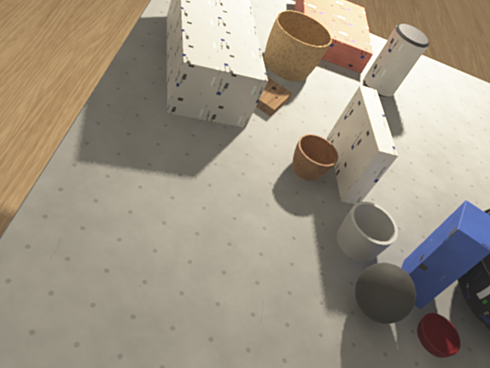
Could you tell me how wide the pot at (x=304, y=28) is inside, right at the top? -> Approximately 4 in.
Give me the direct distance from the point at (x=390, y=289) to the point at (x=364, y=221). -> Approximately 5 in.
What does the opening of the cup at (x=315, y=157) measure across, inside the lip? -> Approximately 2 in.
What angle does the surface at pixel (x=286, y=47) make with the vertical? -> Approximately 1°.
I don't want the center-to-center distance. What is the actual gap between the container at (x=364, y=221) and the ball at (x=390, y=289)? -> Approximately 1 in.
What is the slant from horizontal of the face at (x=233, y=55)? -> Approximately 0°.
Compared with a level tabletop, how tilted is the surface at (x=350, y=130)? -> Approximately 90°.
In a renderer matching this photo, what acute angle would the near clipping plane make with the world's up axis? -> Approximately 44°.
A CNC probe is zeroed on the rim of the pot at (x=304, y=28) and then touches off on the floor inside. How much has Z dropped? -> Approximately 3 in.
